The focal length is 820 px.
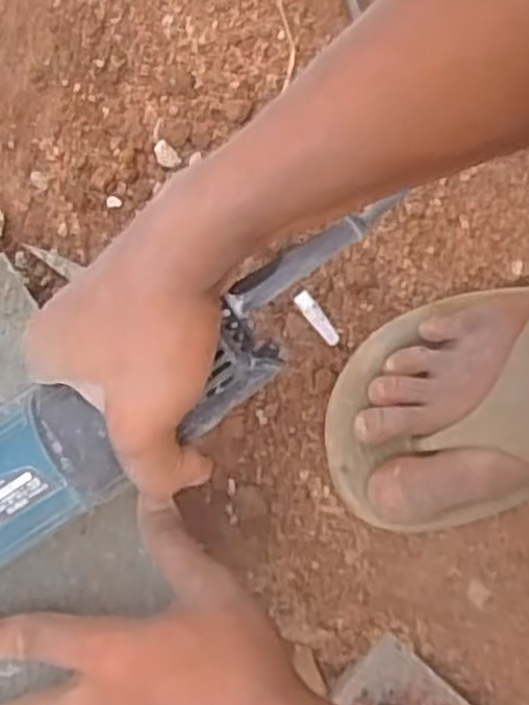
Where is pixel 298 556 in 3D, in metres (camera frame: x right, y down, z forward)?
(0.018, 0.118, 0.519)

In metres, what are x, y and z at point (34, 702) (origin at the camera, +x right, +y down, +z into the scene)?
(-0.111, 0.165, 0.411)

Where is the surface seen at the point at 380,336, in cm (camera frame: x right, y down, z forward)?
(6.6, -1.1, 49.4)

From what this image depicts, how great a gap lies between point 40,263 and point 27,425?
18.5cm

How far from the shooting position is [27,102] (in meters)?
0.514

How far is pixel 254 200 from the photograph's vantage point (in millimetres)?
296

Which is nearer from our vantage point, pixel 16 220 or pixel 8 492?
pixel 8 492

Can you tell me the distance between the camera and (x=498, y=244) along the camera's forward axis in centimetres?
52.3

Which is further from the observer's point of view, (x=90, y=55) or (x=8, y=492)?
(x=90, y=55)

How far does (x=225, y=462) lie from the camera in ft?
1.725

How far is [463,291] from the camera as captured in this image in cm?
51.9

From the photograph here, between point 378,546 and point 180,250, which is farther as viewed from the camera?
point 378,546

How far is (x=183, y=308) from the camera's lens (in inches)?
12.56

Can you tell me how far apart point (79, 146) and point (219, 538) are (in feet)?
0.858

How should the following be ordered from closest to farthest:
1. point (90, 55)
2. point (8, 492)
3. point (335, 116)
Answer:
point (335, 116), point (8, 492), point (90, 55)

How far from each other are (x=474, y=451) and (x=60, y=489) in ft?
0.740

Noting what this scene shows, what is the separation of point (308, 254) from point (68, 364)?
11.7 centimetres

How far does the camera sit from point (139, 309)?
12.52 inches

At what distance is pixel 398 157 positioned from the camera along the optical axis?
0.937ft

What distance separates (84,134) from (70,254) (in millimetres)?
79

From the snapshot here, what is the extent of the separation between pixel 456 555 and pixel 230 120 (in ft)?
0.977

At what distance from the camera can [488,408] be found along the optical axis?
46.9cm

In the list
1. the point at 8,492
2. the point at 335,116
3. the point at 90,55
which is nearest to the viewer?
the point at 335,116
